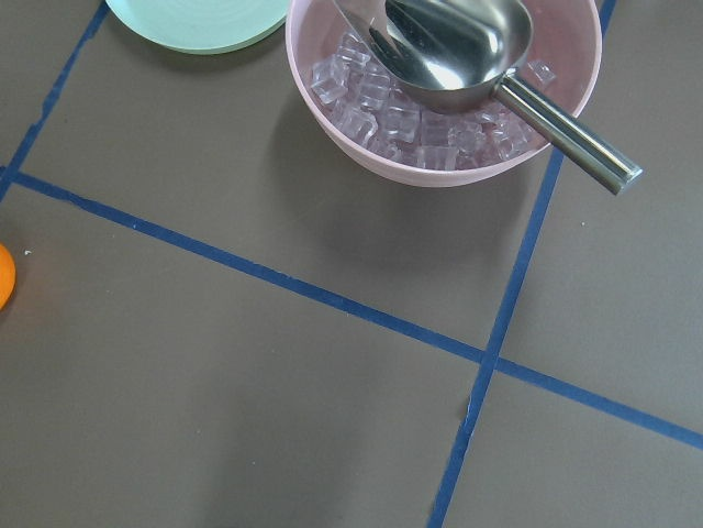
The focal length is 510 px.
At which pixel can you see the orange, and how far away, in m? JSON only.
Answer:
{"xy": [2, 275], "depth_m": 0.364}

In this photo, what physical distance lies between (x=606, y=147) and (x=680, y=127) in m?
0.18

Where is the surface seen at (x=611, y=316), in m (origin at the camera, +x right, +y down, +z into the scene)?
(0.191, 0.040, 0.376)

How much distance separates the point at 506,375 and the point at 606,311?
0.294 ft

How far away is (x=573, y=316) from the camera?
1.233ft

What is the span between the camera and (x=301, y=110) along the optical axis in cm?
41.1

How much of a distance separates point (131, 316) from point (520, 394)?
11.42 inches

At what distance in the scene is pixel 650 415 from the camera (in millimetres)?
361

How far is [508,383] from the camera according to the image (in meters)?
0.37

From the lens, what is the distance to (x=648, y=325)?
37.4cm

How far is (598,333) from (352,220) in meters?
0.20

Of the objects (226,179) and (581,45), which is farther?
(226,179)

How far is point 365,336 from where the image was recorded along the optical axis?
374 mm

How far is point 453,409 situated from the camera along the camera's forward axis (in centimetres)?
36.3

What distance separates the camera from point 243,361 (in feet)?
1.22

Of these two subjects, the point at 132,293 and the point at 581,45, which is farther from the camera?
the point at 132,293

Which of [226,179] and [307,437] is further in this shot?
[226,179]

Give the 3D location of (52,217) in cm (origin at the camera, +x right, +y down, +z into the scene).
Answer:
(-23.3, -3.5, 39.3)
